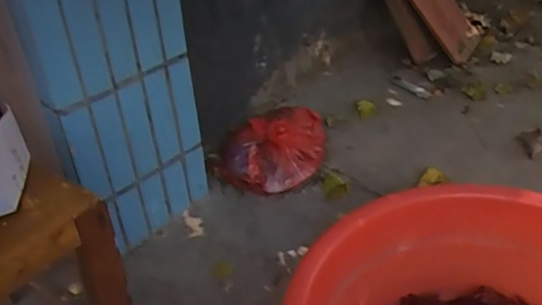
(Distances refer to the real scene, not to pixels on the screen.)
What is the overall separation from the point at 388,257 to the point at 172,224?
0.457 meters

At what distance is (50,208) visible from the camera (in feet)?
1.835

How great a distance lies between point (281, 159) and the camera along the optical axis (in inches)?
44.00

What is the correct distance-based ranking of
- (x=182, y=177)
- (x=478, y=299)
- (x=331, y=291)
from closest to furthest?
(x=331, y=291) < (x=478, y=299) < (x=182, y=177)

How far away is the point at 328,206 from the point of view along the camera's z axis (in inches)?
43.01

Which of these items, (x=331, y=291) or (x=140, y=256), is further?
(x=140, y=256)

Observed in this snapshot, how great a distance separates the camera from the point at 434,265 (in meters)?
0.887

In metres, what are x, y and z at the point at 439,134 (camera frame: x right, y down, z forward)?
(0.386, -0.041, 1.203)

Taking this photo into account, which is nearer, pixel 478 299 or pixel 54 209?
pixel 54 209

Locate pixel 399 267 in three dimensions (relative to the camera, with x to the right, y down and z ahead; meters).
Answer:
(0.218, 0.196, 0.893)

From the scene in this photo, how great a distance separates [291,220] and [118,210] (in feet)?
1.130

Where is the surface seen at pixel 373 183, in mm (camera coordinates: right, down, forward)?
(234, 70, 1202)

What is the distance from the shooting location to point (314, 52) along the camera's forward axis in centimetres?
140.4

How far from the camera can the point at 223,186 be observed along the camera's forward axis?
1163 mm

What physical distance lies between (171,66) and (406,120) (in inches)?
23.50

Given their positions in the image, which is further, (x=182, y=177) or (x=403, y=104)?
(x=403, y=104)

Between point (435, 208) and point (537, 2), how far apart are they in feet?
3.708

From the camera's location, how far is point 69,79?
908 mm

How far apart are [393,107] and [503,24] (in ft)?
1.640

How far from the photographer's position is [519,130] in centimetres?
122.4

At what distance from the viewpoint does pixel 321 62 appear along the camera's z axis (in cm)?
145.9

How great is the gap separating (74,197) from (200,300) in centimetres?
44.5

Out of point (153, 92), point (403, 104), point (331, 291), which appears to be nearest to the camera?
point (331, 291)
